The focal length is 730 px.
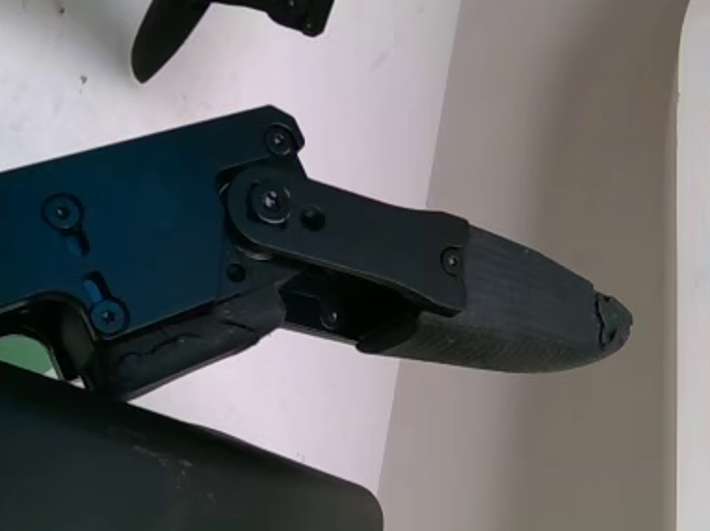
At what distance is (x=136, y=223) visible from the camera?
3.30 inches

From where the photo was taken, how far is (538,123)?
111.9 cm

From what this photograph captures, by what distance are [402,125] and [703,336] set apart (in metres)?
0.369

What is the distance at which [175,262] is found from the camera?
0.278 ft

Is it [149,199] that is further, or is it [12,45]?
[12,45]

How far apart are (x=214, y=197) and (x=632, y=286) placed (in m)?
0.923

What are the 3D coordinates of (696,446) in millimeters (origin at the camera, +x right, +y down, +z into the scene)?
(320, 171, 691)

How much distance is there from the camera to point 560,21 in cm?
117.6

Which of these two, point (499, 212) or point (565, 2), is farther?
point (565, 2)

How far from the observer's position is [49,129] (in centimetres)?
27.0

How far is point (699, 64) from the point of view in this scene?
2.916 feet

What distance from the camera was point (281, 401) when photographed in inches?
18.90

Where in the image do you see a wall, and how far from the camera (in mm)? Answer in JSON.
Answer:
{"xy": [586, 143], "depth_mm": 1074}

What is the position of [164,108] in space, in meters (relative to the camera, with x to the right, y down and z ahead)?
(-0.089, -0.073, 0.342)

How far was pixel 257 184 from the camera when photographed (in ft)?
0.297

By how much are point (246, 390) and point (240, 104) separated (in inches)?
6.52

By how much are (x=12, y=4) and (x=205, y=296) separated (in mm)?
216

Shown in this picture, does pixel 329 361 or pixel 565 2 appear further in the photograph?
pixel 565 2
